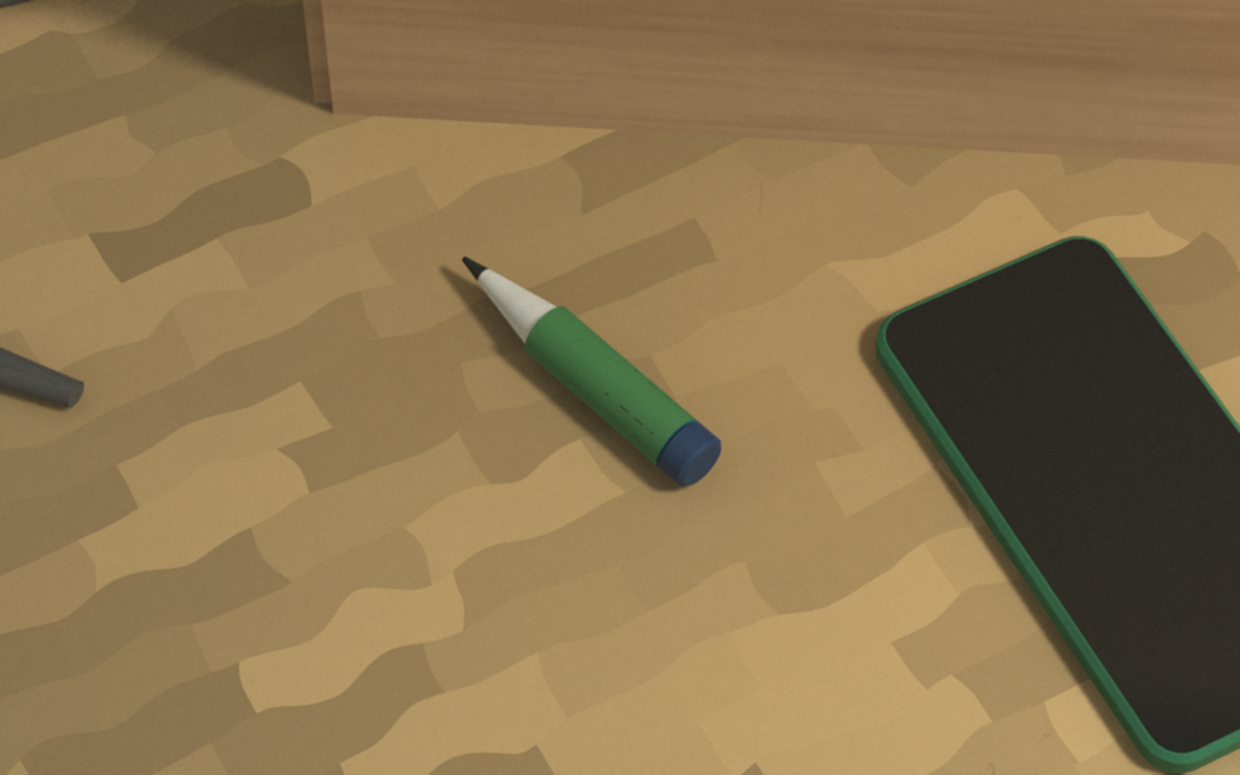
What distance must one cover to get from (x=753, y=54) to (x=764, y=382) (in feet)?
0.279

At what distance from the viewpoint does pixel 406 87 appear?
0.851m

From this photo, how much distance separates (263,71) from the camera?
87.0 centimetres

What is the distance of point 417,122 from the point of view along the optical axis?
0.861 metres

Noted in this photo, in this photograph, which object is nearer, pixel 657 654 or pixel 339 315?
pixel 657 654

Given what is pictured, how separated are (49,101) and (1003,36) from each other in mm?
254

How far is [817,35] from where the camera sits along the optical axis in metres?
0.822

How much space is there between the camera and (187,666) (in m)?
0.772

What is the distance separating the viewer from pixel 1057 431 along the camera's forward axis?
80.0 cm

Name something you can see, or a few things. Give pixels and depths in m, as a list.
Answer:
- phone (1094, 479): 0.793 m

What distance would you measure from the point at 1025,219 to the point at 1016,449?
0.077 m

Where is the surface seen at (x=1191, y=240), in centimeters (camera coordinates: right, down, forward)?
(14.9, -3.8, 84.2)

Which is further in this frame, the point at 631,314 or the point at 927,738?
the point at 631,314

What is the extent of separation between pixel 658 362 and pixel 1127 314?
120 millimetres

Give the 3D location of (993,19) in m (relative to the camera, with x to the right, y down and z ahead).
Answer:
(0.094, -0.092, 0.812)

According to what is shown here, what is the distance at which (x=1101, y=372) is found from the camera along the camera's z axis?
81.0 cm

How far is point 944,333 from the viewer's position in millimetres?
816
